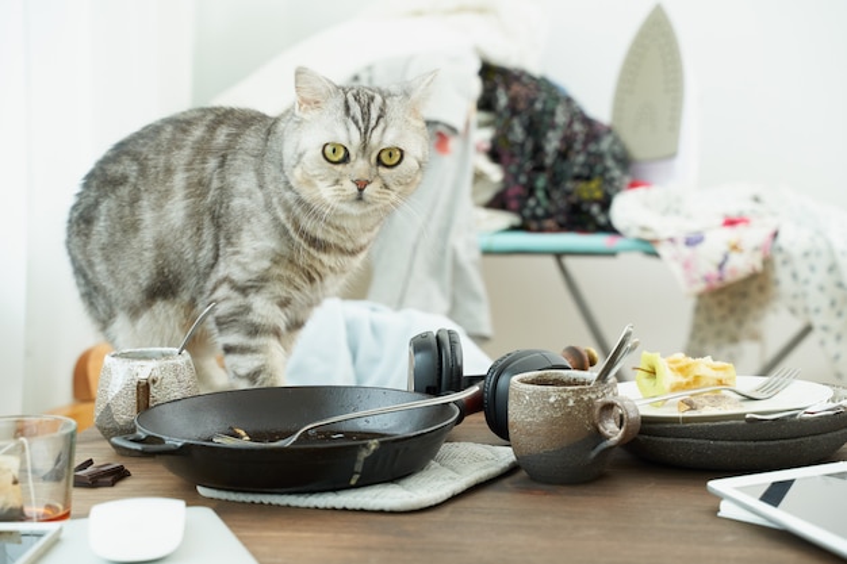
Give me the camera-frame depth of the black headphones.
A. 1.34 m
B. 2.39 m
A
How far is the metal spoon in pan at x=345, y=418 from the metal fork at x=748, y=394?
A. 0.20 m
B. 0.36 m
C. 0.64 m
B
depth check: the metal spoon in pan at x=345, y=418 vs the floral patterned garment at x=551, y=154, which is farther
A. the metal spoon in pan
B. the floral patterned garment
B
